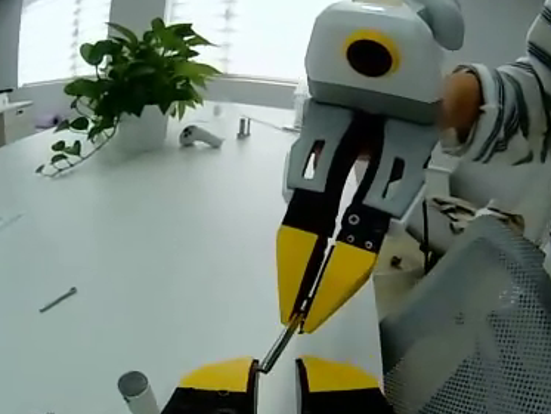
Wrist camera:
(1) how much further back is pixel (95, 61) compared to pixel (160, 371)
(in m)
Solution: About 0.448 meters.
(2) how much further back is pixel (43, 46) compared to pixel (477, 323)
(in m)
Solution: About 2.299 meters.
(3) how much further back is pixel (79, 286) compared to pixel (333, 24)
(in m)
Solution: About 0.166 meters.
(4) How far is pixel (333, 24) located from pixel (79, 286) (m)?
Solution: About 0.348 meters.
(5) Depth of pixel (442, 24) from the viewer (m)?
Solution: About 0.126 meters.
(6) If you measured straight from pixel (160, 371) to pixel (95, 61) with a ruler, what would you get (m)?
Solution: About 0.792 meters.
